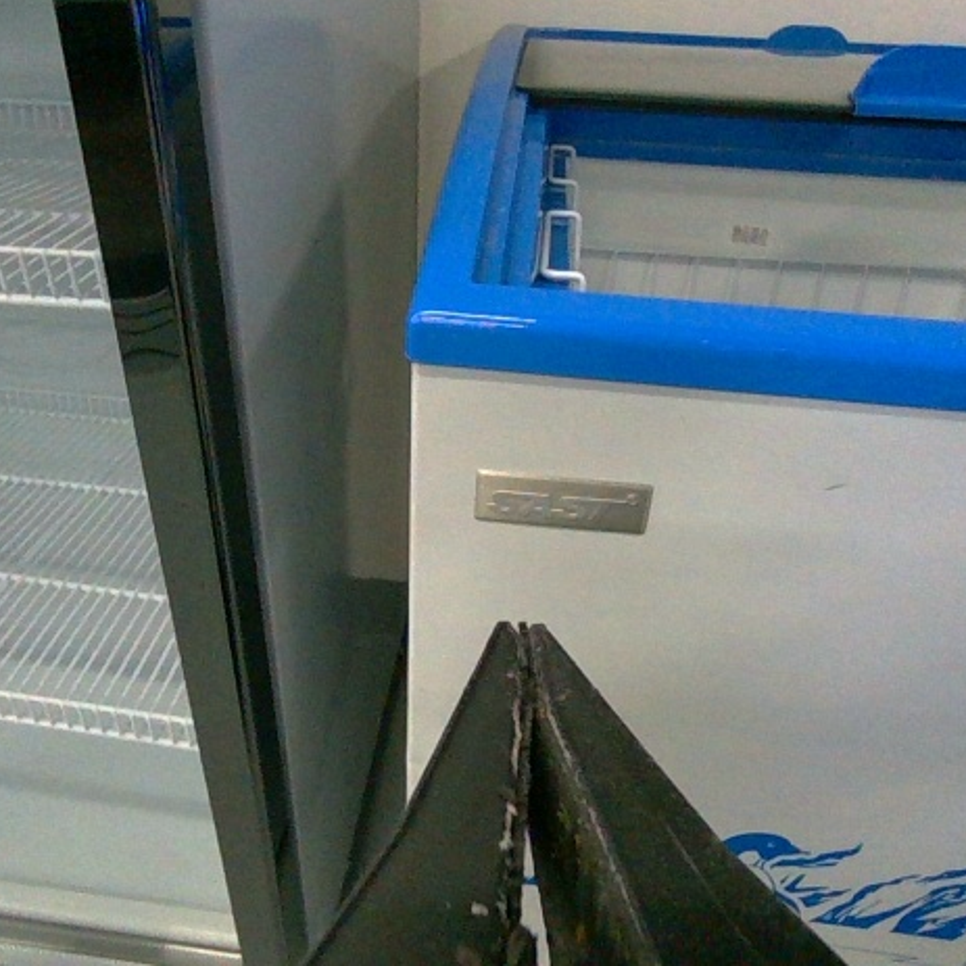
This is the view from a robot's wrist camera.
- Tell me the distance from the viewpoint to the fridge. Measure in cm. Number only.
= 33.3
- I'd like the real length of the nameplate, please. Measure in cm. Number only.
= 7.1
